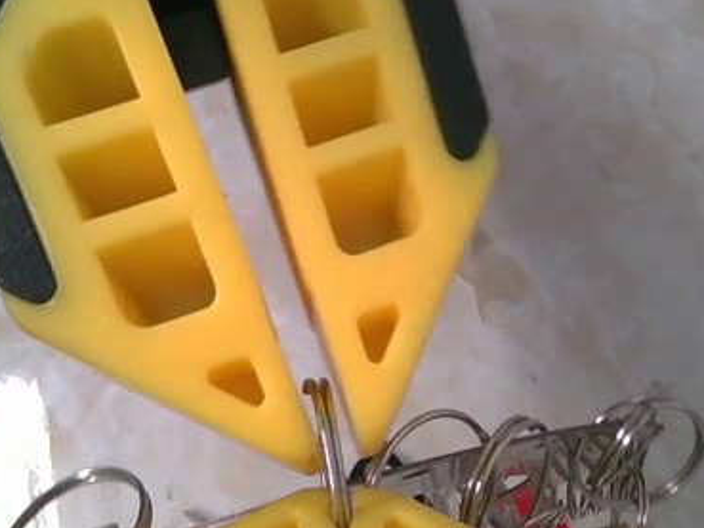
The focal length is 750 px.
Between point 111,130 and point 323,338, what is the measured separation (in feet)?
0.111

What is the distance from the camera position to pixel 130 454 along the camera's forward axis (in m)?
0.294

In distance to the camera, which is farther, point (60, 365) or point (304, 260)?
point (60, 365)

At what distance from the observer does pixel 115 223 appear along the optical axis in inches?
3.22

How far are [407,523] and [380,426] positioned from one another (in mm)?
11

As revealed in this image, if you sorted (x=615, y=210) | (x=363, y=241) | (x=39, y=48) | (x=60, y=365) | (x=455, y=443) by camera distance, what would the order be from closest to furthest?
(x=39, y=48) → (x=363, y=241) → (x=455, y=443) → (x=60, y=365) → (x=615, y=210)

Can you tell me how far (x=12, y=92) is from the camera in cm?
8.0

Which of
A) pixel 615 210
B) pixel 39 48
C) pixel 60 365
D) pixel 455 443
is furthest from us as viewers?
pixel 615 210

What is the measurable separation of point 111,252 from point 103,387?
243 mm

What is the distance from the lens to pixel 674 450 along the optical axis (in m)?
0.287

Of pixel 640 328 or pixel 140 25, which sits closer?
pixel 140 25

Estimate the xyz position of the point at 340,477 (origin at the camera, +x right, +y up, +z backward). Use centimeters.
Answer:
(-0.1, -2.4, -8.7)

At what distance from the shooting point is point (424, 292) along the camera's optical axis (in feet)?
0.286

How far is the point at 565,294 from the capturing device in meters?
0.321

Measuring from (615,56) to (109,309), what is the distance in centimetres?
36.0

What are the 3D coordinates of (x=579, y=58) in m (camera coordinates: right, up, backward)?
(0.117, 0.106, -0.384)

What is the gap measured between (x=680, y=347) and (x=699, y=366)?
10mm

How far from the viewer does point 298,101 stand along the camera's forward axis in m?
0.088

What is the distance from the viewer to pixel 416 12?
3.40 inches

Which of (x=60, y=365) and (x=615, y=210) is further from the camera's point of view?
(x=615, y=210)

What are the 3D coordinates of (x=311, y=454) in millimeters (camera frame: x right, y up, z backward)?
(-5, -22, -86)

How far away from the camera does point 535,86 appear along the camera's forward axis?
1.233ft

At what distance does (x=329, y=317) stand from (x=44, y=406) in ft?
0.842
